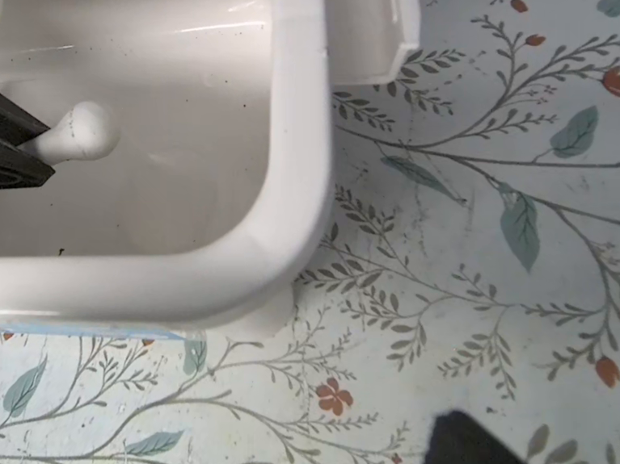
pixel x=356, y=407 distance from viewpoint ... 27.0 cm
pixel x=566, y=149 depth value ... 30.1 cm
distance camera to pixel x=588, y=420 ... 26.5 cm
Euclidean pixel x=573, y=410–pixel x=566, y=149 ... 11.0 cm
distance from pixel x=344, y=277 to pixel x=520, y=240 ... 8.0 cm
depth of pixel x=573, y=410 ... 26.6 cm
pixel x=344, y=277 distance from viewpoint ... 28.8 cm
